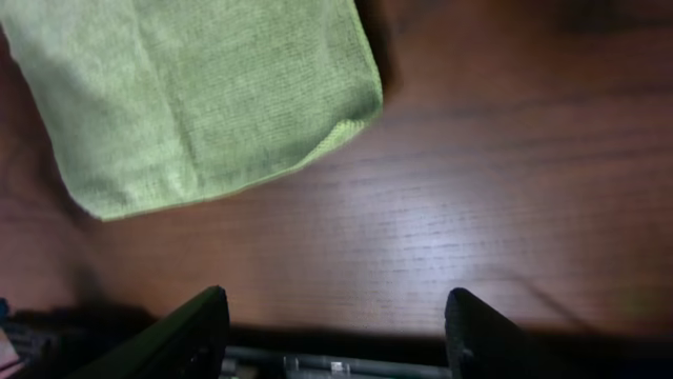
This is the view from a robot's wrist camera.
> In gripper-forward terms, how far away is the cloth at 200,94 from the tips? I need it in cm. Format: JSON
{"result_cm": 15.5}
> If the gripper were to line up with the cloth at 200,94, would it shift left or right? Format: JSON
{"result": "left"}
